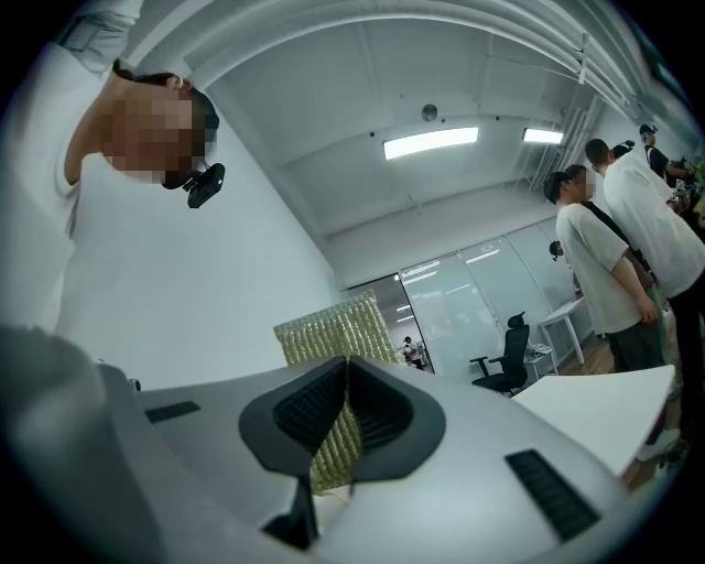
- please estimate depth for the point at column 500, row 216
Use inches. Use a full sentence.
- The point at column 500, row 216 is at a depth of 99.2 inches.
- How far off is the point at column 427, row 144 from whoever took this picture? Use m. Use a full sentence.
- The estimated depth of the point at column 427, row 144 from the camera is 1.387 meters.
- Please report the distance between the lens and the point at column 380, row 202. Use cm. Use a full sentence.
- The point at column 380, row 202 appears at a camera distance of 271.4 centimeters.
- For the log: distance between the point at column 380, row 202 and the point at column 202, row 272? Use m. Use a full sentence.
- In the real scene, the point at column 380, row 202 and the point at column 202, row 272 are separated by 2.771 meters, point to point.
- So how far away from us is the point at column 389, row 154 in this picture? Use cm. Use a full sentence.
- The point at column 389, row 154 appears at a camera distance of 145.4 centimeters.
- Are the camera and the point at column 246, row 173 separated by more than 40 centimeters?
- Yes.
